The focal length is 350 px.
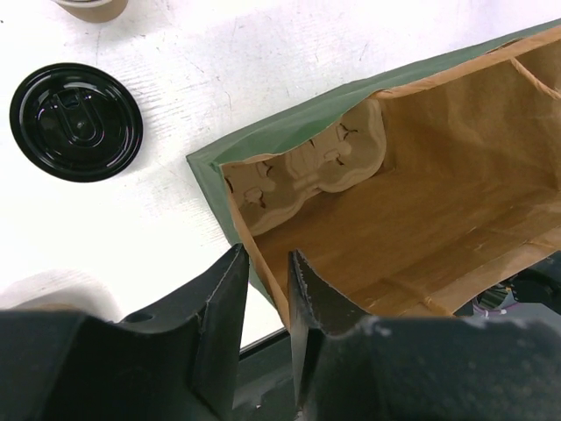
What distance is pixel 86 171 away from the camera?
0.914 ft

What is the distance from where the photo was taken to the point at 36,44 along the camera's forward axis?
0.308 metres

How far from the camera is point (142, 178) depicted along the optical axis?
1.186 feet

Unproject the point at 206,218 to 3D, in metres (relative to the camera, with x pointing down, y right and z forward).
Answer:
(0.005, -0.082, 0.393)

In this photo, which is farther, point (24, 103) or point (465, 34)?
point (465, 34)

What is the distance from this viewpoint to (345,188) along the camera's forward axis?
1.308 ft

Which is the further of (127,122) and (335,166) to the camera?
(335,166)

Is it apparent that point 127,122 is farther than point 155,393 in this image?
Yes

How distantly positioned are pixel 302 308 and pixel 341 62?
0.387 m

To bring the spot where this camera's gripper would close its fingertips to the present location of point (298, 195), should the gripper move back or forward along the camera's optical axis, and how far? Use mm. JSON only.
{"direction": "forward", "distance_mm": 242}

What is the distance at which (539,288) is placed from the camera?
0.430 meters

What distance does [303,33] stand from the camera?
15.15 inches

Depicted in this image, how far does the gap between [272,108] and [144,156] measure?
0.490ft

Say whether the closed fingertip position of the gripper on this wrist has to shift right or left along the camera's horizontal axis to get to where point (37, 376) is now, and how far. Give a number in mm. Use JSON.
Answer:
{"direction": "left", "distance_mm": 16}

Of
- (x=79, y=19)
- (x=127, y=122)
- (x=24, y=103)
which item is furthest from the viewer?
(x=79, y=19)

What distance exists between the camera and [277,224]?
15.14 inches

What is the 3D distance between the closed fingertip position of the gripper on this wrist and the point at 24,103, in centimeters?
22.3

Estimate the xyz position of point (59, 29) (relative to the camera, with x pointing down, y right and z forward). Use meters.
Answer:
(-0.169, -0.201, 0.312)

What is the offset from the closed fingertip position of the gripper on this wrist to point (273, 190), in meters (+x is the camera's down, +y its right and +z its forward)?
(-0.043, 0.000, 0.232)

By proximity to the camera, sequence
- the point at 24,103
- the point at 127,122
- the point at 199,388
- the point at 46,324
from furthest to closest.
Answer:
the point at 127,122
the point at 24,103
the point at 199,388
the point at 46,324

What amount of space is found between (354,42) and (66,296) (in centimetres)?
43.1

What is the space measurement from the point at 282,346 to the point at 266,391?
0.223 ft

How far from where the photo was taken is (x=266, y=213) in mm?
381

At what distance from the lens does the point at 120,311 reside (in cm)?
38.3

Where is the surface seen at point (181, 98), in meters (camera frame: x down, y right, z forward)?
(-0.121, -0.101, 0.358)

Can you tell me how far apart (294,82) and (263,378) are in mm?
379

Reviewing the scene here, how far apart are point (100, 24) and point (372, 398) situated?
39.2cm
